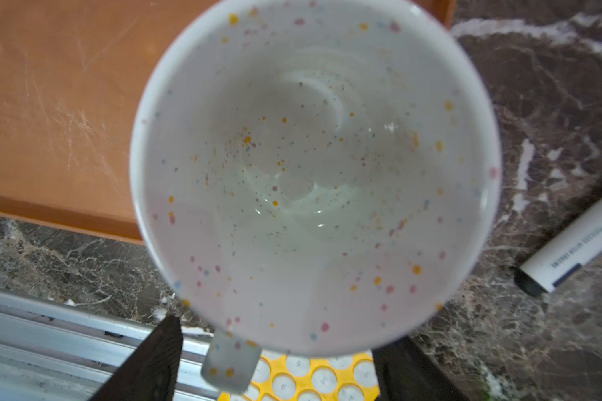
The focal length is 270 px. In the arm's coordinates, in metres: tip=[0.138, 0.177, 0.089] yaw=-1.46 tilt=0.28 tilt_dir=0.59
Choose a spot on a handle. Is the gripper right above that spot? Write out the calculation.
Handle: at (229, 364)
Where the gripper would land: (288, 231)
Gap right in the image ≈ -0.013 m
Gap up in the image ≈ -0.007 m
Image right, in the arm's axes = (cos(yaw), sin(yaw)) = (cos(-1.46), sin(-1.46)) = (0.111, -0.994)
Image up, in the arm's axes = (-sin(yaw), cos(yaw)) = (0.994, 0.111)
Move = gap right × image right + gap up × image up = -0.013 × (0.111, -0.994) + (-0.007) × (0.994, 0.111) = (-0.008, 0.012) m
Target = tip + move = (0.138, 0.177) + (-0.008, 0.012) = (0.130, 0.189) m
Length of the move = √((-0.008)² + 0.012²) = 0.014 m
Lined up (within 0.02 m)? 0.014 < 0.02, so yes
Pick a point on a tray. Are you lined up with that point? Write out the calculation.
Tray: at (17, 60)
Where the gripper would land: (288, 231)
Gap right in the image ≈ -0.167 m
Gap up in the image ≈ 0.100 m
Image right, in the arm's axes = (cos(yaw), sin(yaw)) = (cos(-1.46), sin(-1.46)) = (0.111, -0.994)
Image up, in the arm's axes = (-sin(yaw), cos(yaw)) = (0.994, 0.111)
Move = gap right × image right + gap up × image up = -0.167 × (0.111, -0.994) + 0.100 × (0.994, 0.111) = (0.081, 0.177) m
Target = tip + move = (0.138, 0.177) + (0.081, 0.177) = (0.219, 0.354) m
Length of the move = √(0.081² + 0.177²) = 0.195 m
Lined up (within 0.02 m)? 0.195 ≥ 0.02, so no
